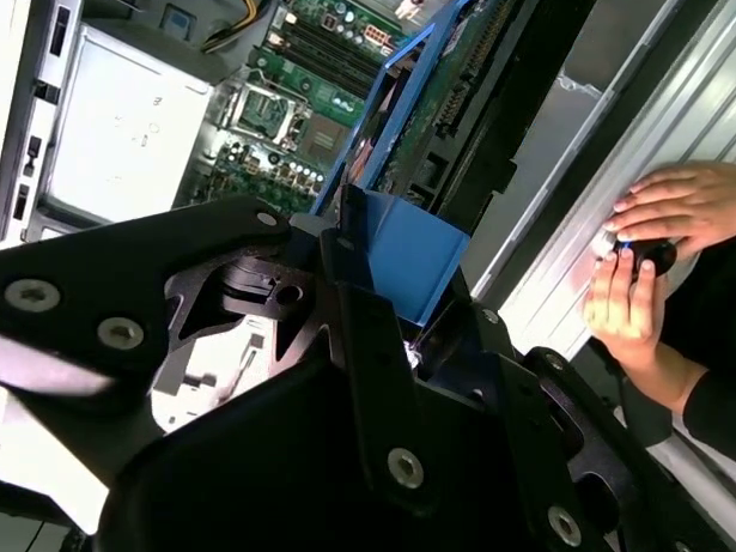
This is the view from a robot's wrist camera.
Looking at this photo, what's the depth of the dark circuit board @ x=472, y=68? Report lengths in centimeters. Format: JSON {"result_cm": 12.1}
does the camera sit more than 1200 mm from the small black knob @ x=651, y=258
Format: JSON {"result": false}
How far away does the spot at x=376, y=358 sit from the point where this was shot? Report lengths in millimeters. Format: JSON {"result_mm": 82}
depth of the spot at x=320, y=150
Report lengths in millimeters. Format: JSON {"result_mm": 455}
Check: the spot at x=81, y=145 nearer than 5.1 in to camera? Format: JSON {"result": false}
